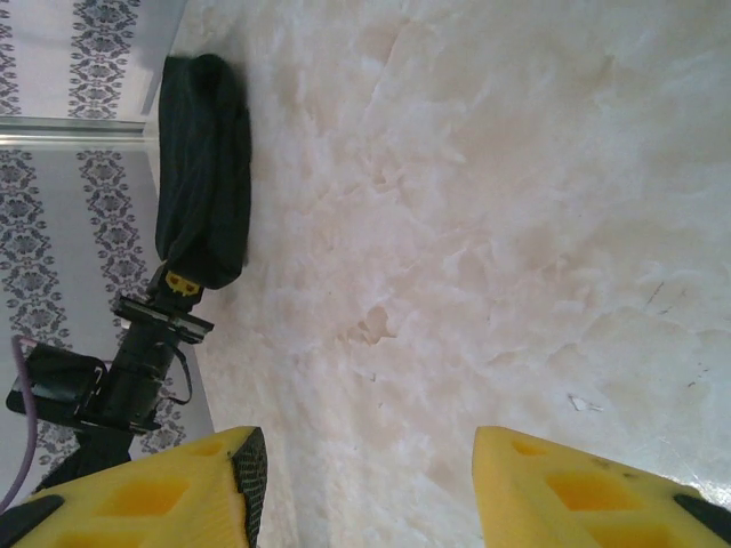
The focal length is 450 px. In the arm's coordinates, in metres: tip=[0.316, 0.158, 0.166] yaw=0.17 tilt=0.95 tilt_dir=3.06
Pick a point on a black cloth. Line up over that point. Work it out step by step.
Black cloth: pixel (203, 208)
Going straight down, the gripper lands at: (666, 309)
Offset right in the image ≈ -0.414 m
Offset up in the image ≈ 0.015 m
Image right, in the arm's axes = (cos(yaw), sin(yaw)) = (cos(0.17), sin(0.17)) = (0.986, 0.169)
Image up, in the arm's axes = (-sin(yaw), cos(yaw)) = (-0.169, 0.986)
Move = offset right × image right + offset up × image up = -0.414 × (0.986, 0.169) + 0.015 × (-0.169, 0.986) = (-0.411, -0.055) m
Target = tip + move = (0.316, 0.158) + (-0.411, -0.055) = (-0.095, 0.103) m
Distance to move = √((-0.411)² + (-0.055)²) = 0.415 m
Already lined up (within 0.02 m)? 0.415 ≥ 0.02, so no
